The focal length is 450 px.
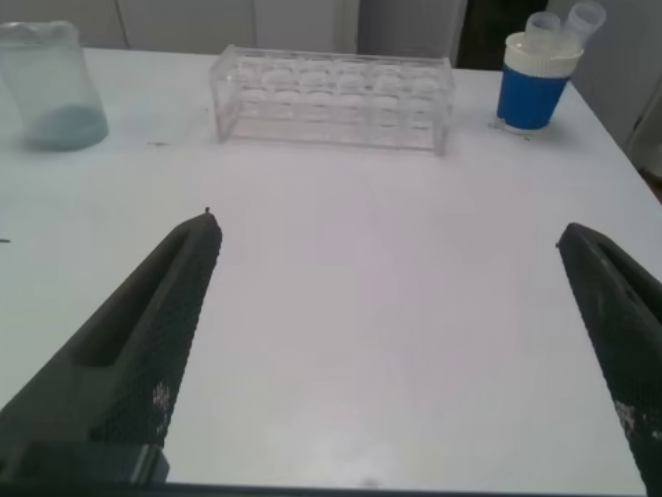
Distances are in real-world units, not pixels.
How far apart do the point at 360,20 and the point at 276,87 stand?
0.948 metres

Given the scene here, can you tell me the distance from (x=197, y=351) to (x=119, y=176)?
0.225 meters

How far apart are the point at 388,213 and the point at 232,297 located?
15.2cm

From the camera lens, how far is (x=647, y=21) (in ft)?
4.149

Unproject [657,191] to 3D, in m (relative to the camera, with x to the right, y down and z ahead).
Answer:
(1.174, -0.207, 1.546)

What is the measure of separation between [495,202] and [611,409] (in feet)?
0.657

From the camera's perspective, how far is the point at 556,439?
24.2cm

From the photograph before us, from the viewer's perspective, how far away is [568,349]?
285 millimetres

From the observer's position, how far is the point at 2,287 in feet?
1.071

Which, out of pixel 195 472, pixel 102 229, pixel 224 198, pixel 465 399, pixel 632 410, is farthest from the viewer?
pixel 224 198

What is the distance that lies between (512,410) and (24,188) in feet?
1.439

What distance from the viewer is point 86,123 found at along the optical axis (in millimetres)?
460

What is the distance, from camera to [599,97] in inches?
56.62

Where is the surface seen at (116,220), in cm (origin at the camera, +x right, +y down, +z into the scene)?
(-17.8, -2.4, 38.0)

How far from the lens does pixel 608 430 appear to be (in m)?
0.245

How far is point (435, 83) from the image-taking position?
17.71 inches

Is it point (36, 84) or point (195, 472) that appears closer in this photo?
point (195, 472)

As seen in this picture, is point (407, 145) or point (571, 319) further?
point (407, 145)

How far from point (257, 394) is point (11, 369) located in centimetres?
15.1

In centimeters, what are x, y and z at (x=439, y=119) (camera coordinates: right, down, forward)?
(11.3, -13.4, 46.2)

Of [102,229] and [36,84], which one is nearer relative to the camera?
[102,229]

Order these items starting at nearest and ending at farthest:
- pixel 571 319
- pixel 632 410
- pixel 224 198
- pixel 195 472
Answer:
pixel 632 410 → pixel 195 472 → pixel 571 319 → pixel 224 198

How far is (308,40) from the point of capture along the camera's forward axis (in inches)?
44.77
